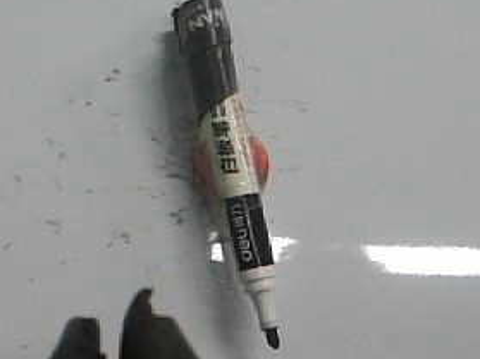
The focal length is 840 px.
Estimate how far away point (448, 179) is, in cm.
34.4
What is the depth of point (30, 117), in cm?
35.7
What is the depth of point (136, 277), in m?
0.34
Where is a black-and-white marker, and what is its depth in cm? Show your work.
Position in the image: (227, 182)
Opposite edges: (203, 177), (259, 167)
Size in the image = sqrt((259 - 203)^2 + (177 - 167)^2) = 57 px
Real size ≈ 2.3 cm
Distance from the camera = focal length * real size / size in the image = 840 * 2.3 / 57 = 33.9 cm
